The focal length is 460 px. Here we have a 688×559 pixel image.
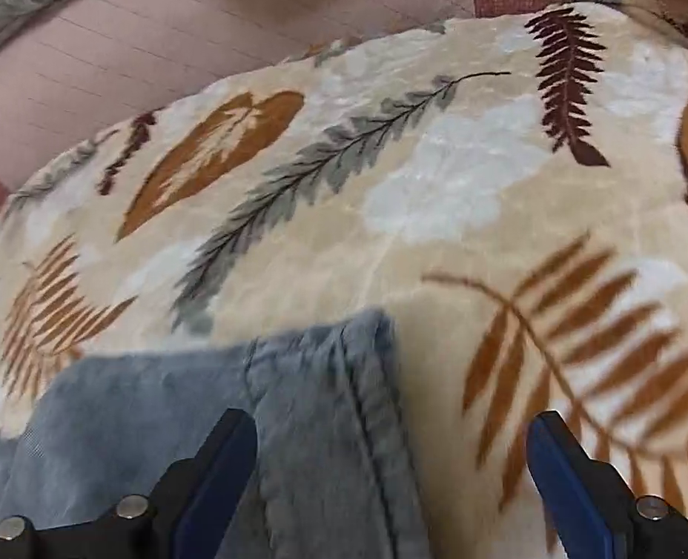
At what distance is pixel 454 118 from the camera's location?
0.901 feet

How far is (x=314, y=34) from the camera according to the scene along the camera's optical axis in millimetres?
381

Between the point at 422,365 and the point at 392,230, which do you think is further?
the point at 392,230

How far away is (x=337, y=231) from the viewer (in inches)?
9.89

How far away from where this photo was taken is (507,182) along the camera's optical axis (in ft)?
0.77

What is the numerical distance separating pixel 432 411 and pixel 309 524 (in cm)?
7.0

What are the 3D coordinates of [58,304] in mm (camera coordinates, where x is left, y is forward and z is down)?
(225, 307, 17)

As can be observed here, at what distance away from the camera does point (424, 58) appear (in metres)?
0.34

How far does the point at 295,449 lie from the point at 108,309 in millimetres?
178

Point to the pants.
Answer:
(262, 483)

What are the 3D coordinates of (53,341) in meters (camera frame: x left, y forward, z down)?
(0.217, 0.286, 0.043)

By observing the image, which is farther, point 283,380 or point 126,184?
point 126,184

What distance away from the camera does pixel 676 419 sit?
0.473 feet

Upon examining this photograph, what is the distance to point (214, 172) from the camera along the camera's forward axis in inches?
12.90

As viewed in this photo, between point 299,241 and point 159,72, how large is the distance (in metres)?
0.30

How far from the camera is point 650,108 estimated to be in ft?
0.77

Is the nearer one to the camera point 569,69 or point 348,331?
point 348,331

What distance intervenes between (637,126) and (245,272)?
0.26m
